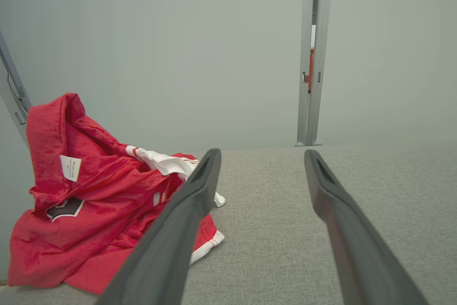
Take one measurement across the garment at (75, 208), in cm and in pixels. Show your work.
Actual size ~ 18.2 cm
Edges: (34, 286), (113, 137)
Apparent size = sqrt((113 - 34)**2 + (286 - 137)**2) = 169 px
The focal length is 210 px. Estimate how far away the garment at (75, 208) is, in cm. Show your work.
Depth = focal length * actual size / apparent size = 210 * 18.2 / 169 = 22.6 cm
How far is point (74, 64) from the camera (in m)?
0.658
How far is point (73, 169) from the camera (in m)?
0.224
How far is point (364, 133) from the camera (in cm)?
79.2
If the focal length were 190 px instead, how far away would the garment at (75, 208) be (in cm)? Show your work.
Depth = focal length * actual size / apparent size = 190 * 18.2 / 169 = 20.5 cm
